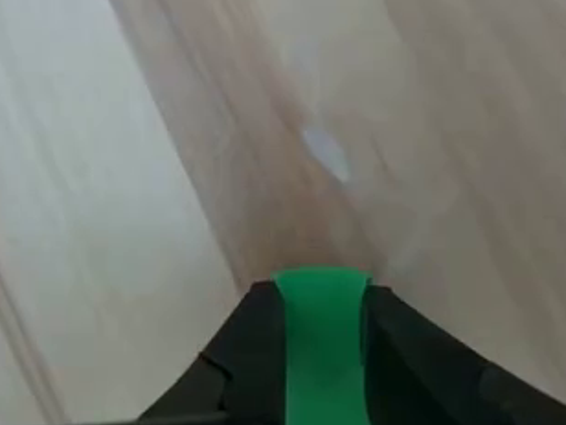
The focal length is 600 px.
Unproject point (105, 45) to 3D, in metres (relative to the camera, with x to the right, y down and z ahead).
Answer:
(-0.032, -0.030, 0.106)

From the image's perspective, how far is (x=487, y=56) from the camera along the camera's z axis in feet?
0.333

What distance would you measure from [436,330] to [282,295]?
0.027m

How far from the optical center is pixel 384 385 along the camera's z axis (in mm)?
88

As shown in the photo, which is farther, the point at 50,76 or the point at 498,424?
the point at 50,76

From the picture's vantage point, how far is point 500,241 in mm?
103

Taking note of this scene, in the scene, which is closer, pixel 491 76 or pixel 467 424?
pixel 467 424

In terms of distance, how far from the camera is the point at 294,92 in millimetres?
104

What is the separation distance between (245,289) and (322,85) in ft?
0.126

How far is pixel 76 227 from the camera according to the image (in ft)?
0.353

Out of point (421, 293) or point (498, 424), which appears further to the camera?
point (421, 293)

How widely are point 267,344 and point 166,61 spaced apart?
0.178ft

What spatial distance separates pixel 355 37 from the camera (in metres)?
0.103

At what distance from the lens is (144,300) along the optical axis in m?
0.108

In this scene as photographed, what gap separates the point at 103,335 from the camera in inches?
4.27

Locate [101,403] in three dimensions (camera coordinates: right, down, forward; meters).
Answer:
(-0.033, 0.035, 0.109)

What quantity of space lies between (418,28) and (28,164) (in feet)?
0.241

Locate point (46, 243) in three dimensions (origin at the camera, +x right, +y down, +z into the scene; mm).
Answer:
(-43, 6, 108)

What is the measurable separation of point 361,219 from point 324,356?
0.024 metres

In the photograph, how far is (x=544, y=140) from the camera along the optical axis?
0.332 ft

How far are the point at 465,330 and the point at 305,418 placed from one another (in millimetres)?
32
